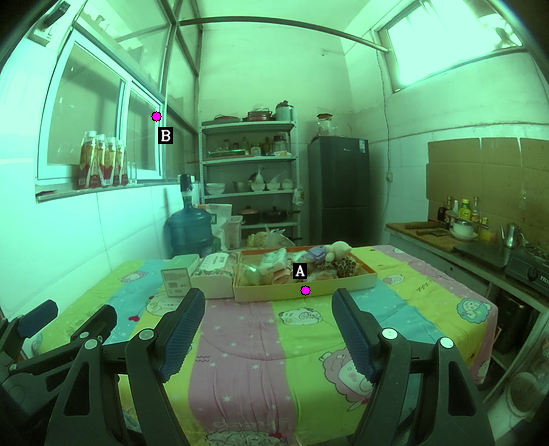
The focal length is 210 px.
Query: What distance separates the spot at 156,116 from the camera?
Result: 111.6 cm
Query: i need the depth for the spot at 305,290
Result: 39.3 cm
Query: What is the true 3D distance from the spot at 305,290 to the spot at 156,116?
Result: 142.4 cm
